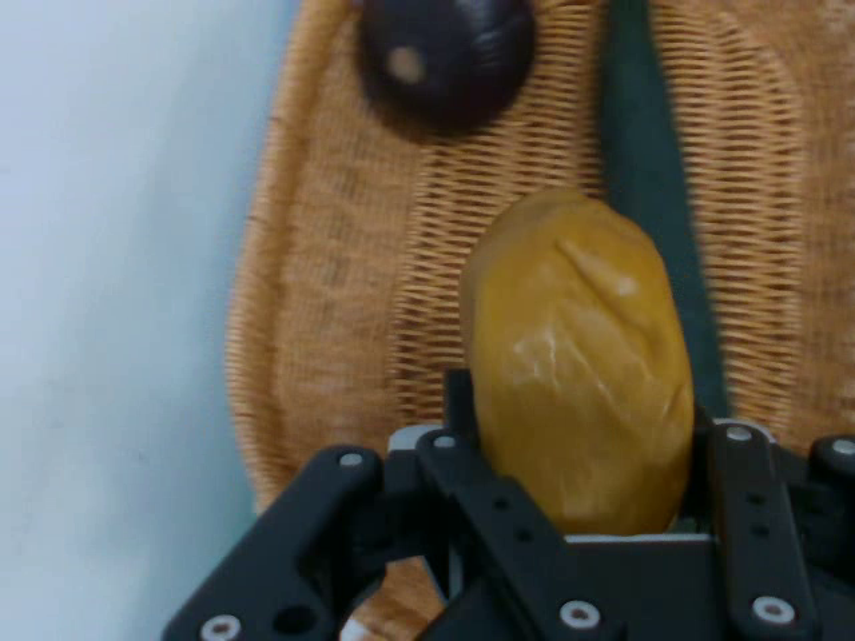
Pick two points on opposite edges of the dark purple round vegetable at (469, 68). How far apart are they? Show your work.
Physical size ~ 7.7 cm
Edge pixels: (358, 68), (529, 68)
Apparent size = 529 - 358 = 171 px
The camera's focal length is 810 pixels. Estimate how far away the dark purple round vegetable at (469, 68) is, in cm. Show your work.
Distance from the camera = focal length * physical size / apparent size = 810 * 7.7 / 171 = 36.5 cm
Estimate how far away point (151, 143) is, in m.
0.454
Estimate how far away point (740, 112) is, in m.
0.365
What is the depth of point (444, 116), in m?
0.362
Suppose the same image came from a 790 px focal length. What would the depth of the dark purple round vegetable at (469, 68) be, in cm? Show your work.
Distance from the camera = focal length * physical size / apparent size = 790 * 7.7 / 171 = 35.6 cm
